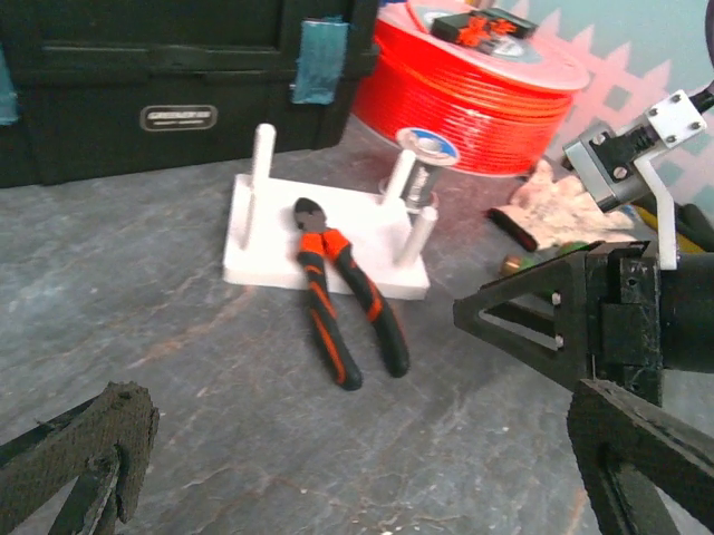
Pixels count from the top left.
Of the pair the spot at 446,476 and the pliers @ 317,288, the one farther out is the pliers @ 317,288.
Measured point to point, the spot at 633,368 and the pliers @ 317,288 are one hundred ninety-three millimetres apart.
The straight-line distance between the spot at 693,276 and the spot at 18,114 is four hundred three millimetres.
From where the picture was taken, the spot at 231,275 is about three hundred twenty-one millimetres away.
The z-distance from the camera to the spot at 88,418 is seventy-seven millimetres.
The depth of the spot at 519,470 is two hundred seventy-two millimetres.
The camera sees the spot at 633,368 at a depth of one hundred ninety-one millimetres.
